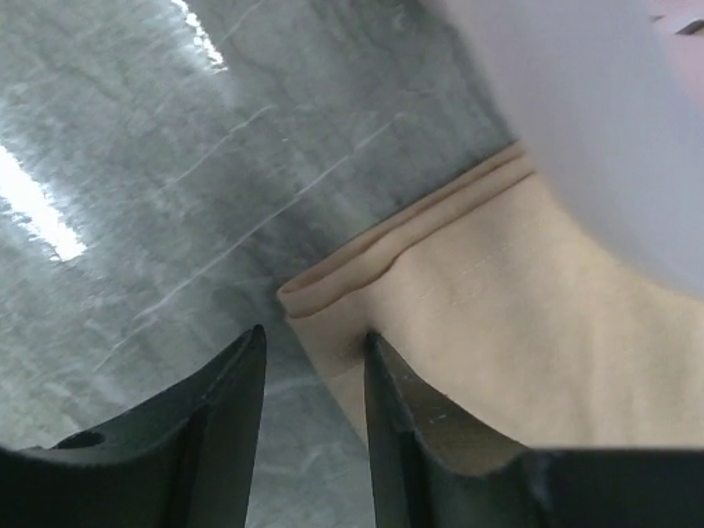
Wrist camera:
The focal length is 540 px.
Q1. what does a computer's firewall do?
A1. filters network traffic

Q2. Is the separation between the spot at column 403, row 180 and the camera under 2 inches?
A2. Nope.

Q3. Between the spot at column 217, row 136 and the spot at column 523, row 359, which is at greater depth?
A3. The spot at column 523, row 359.

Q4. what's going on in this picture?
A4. a dark two-fingered gripper is reaching down at the corner of a folded tan cloth on a grey marbled surface, with a blurry pale object at the upper right.

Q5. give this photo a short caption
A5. gripper at a folded cloth's corner

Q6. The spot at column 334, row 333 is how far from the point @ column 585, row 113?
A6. Around 4.6 inches.

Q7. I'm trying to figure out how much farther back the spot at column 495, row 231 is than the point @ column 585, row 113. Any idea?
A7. Around 4.6 inches.

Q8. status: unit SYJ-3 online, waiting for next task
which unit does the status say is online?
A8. SYJ-3

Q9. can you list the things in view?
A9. a folded tan cloth, two dark gripper fingers, a grey marbled surface and a blurry pale curved object.

